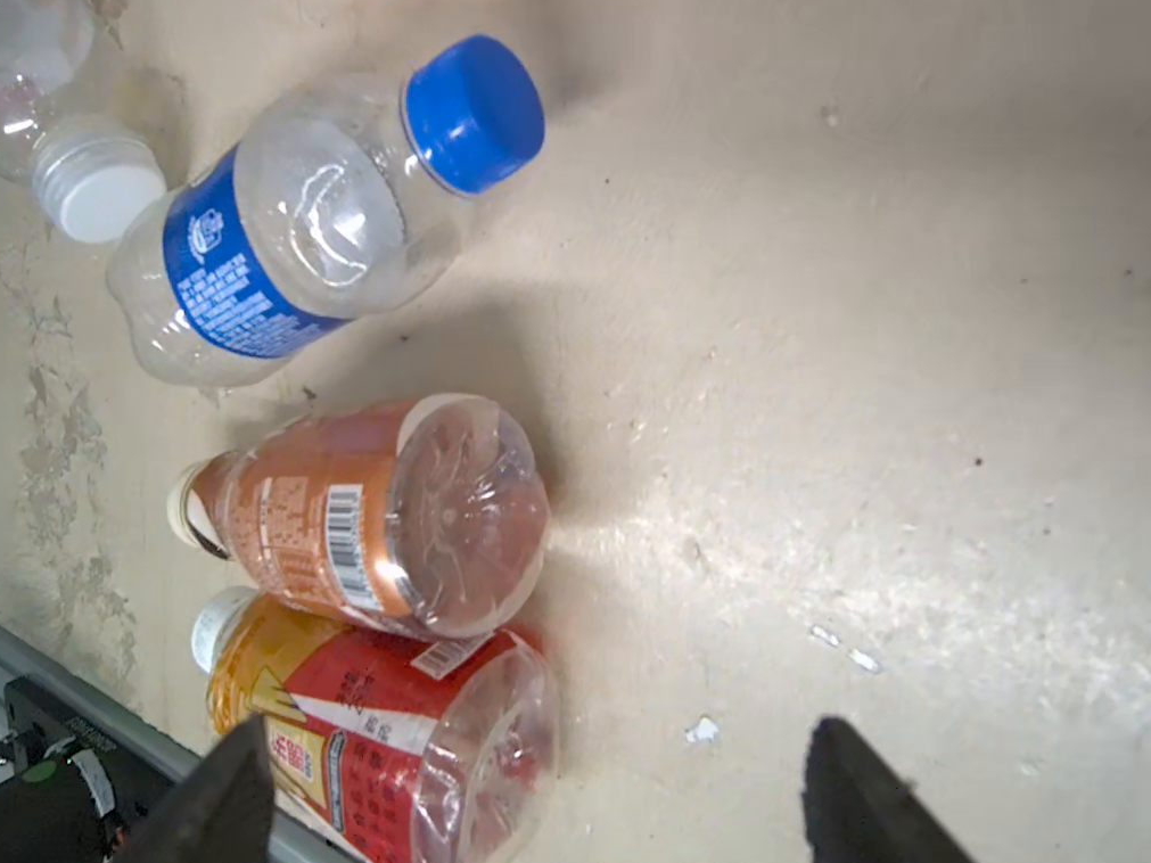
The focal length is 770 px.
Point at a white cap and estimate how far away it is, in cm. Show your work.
Pixel: (98, 183)
Edge pixels: (55, 223), (144, 144)
Size in pixels = √((144 − 55)² + (223 − 144)²) = 119 px
True size ≈ 4.0 cm
Depth = focal length × true size ÷ size in pixels = 770 × 4.0 ÷ 119 = 25.9 cm
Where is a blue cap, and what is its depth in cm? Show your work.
Pixel: (470, 98)
Edge pixels: (418, 150), (532, 79)
Size in pixels = √((532 − 418)² + (150 − 79)²) = 134 px
True size ≈ 3.0 cm
Depth = focal length × true size ÷ size in pixels = 770 × 3.0 ÷ 134 = 17.2 cm
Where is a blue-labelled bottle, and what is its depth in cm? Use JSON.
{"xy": [318, 225], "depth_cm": 18.6}
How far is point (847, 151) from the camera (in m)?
0.168
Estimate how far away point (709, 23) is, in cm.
18.0
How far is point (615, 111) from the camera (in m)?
0.197
